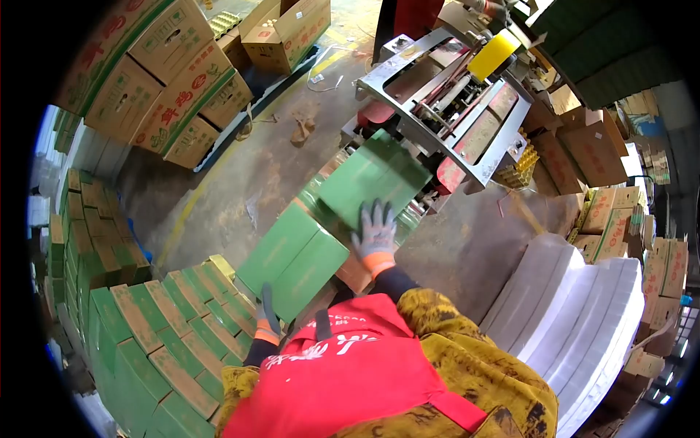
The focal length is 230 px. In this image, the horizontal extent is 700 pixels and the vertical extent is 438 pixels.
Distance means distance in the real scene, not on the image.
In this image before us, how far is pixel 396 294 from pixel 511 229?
152.1 cm

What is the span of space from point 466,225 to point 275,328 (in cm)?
134.4

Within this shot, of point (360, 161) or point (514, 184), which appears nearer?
point (360, 161)

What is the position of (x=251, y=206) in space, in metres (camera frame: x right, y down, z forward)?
(-0.767, -0.118, 1.272)

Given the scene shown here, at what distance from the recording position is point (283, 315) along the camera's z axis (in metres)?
0.496

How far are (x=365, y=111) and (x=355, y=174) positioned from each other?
209 millimetres

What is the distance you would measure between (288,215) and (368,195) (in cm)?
20.9

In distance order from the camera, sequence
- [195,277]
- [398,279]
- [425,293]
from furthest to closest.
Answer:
[195,277]
[398,279]
[425,293]

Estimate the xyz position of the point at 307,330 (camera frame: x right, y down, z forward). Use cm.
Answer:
(-13.4, 21.8, 41.3)

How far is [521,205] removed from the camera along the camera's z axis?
5.140 feet

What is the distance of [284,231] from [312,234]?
72 mm

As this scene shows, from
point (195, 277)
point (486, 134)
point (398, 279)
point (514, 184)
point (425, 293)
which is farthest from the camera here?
point (514, 184)

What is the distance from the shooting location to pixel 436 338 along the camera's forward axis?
267 mm

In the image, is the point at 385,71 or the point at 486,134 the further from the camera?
the point at 486,134

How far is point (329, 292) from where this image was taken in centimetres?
131.5

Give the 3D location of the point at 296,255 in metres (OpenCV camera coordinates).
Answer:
(-0.187, 0.075, 0.523)

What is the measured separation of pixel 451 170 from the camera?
615 millimetres

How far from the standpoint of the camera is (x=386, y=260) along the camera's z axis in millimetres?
493

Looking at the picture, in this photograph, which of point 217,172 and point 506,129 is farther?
point 217,172

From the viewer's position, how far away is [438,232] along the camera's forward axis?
1448 mm

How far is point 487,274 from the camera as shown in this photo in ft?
4.821

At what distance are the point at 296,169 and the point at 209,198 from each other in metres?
0.668

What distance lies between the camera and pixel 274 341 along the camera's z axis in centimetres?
44.6
